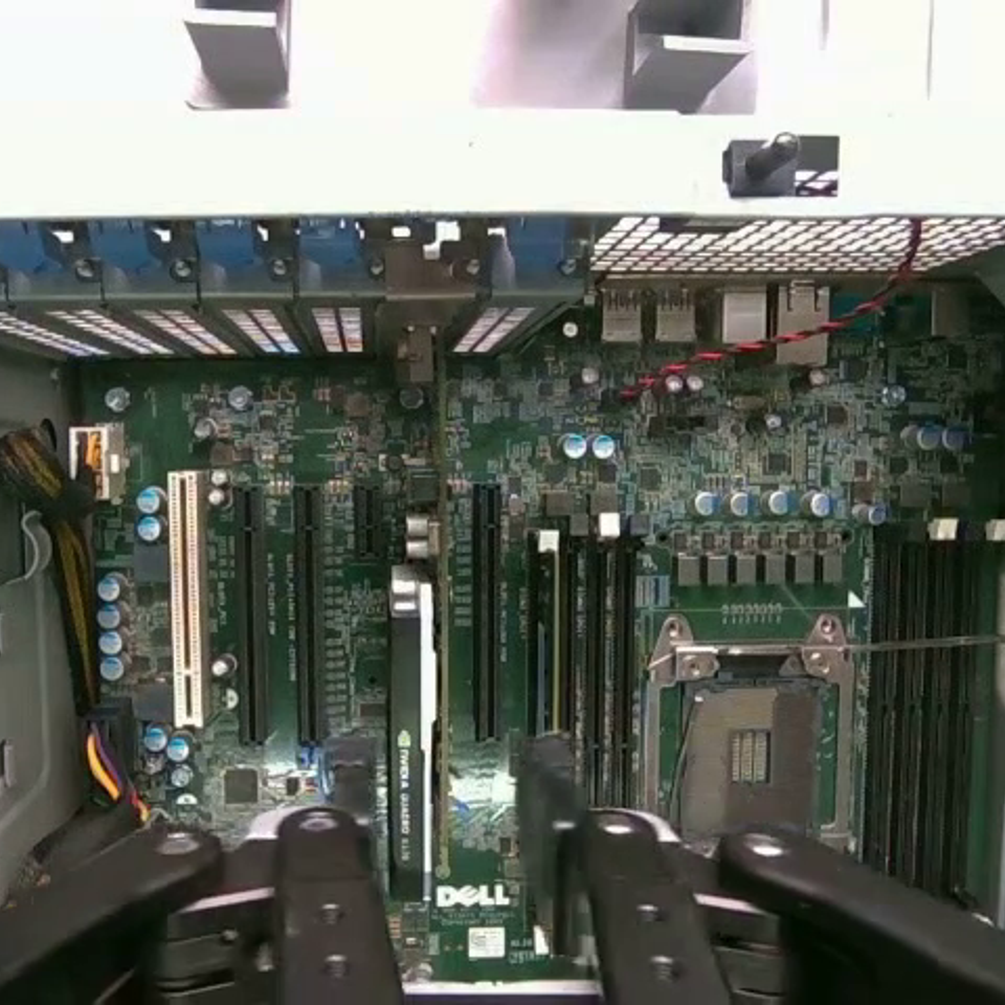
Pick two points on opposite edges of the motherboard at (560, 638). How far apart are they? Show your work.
True size ≈ 30.7 cm
Opposite edges: (104, 692), (963, 591)
Apparent size = √((963 - 104)² + (692 - 591)²) = 865 px
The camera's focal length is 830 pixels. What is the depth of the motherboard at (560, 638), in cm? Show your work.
Depth = focal length · true size / apparent size = 830 · 30.7 / 865 = 29.5 cm
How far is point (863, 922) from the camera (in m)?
0.08
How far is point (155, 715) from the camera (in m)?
0.28
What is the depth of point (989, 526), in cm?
27.7
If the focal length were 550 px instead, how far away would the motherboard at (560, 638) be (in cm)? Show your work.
Depth = focal length · true size / apparent size = 550 · 30.7 / 865 = 19.5 cm
